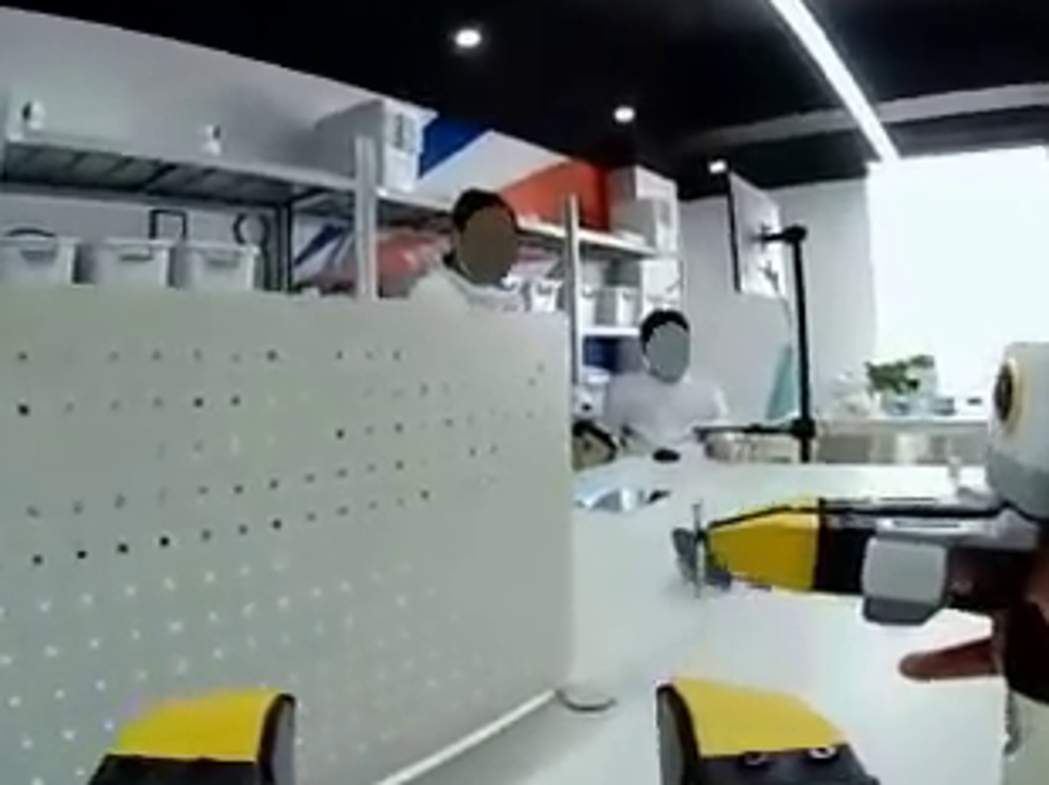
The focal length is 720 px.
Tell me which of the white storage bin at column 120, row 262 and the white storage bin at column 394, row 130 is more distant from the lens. white storage bin at column 394, row 130
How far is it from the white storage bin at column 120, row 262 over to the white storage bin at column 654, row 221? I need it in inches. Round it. 150
